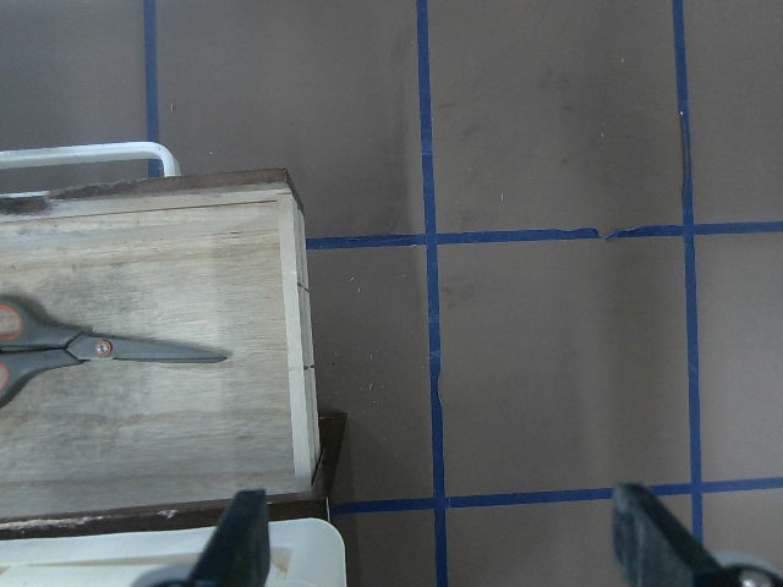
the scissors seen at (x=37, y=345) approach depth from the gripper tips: 0.210 meters
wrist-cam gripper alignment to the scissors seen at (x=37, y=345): left: 0.248 meters, up: 0.003 meters
